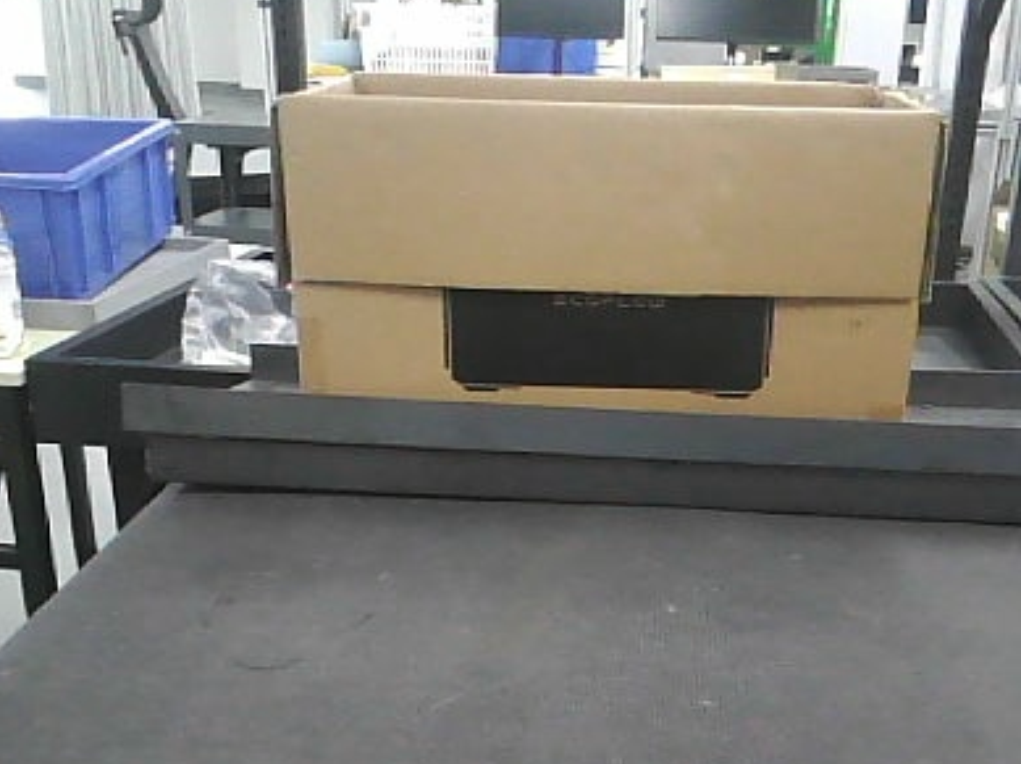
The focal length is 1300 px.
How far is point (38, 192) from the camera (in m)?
1.57
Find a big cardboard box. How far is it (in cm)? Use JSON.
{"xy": [549, 242], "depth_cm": 93.9}
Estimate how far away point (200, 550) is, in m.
0.92
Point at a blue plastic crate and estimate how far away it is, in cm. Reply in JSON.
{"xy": [85, 190], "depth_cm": 161.6}
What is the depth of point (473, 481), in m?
1.00
